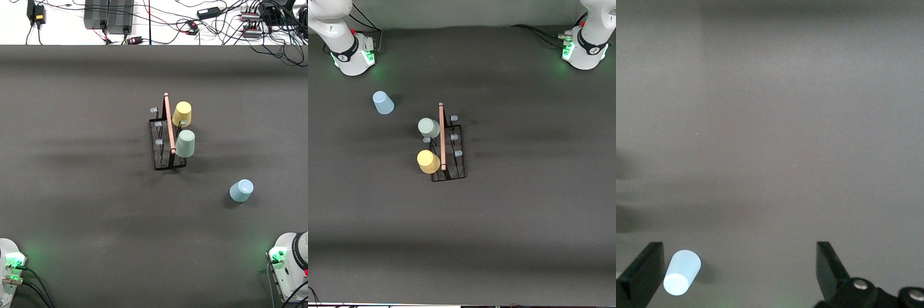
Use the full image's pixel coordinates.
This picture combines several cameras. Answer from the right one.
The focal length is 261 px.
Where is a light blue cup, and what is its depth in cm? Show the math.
Position in the image: (682, 272)
Edges: (672, 294), (691, 251)
Span in pixels = sqrt((691 - 672)**2 + (294 - 251)**2) = 47 px
Actual span ~ 10.5 cm
Depth = focal length * actual span / span in pixels = 261 * 10.5 / 47 = 58.3 cm
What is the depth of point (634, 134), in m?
0.59
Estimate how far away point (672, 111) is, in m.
0.57
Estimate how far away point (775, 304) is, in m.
0.68
